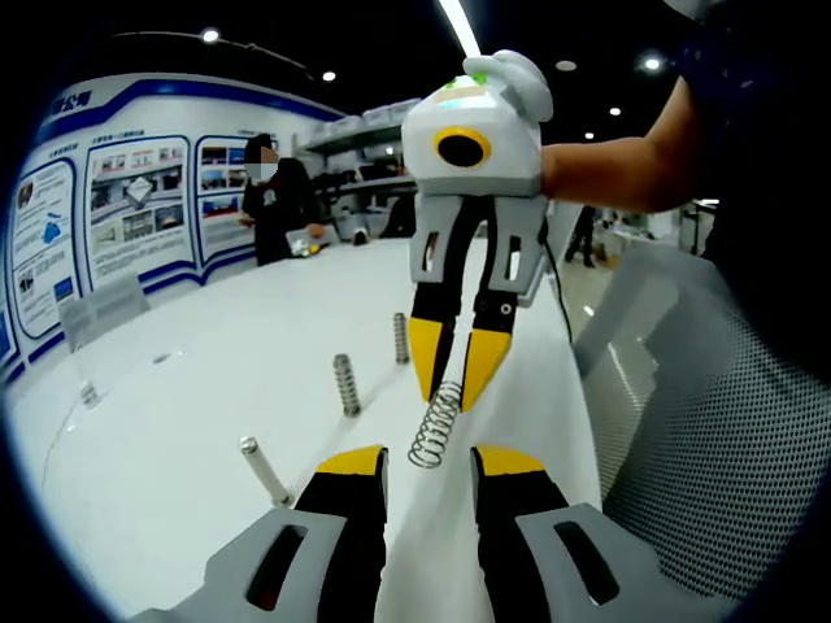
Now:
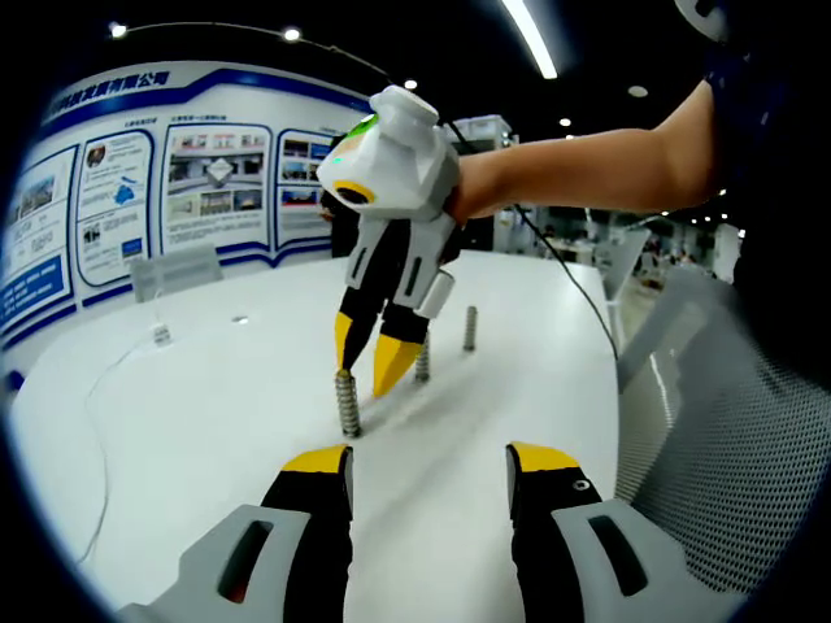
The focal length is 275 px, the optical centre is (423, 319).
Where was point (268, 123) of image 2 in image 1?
[185, 133]
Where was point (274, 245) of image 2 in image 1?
[200, 262]
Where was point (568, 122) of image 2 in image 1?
hidden
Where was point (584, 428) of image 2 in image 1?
[552, 443]
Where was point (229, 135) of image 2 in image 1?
[147, 151]
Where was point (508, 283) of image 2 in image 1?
hidden
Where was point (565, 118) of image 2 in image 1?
hidden
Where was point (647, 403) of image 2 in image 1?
[616, 395]
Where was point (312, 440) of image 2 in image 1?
[245, 512]
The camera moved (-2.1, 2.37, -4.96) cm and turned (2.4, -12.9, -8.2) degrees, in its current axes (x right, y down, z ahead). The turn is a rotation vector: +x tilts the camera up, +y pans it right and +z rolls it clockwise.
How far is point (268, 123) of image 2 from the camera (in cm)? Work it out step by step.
Match in image 1: (185, 133)
Lens distortion: too large to triangulate
Estimated depth ~ 160.3 cm
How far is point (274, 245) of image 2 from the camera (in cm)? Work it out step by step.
Match in image 1: (200, 262)
Lens distortion: too large to triangulate
Estimated depth ~ 208.4 cm
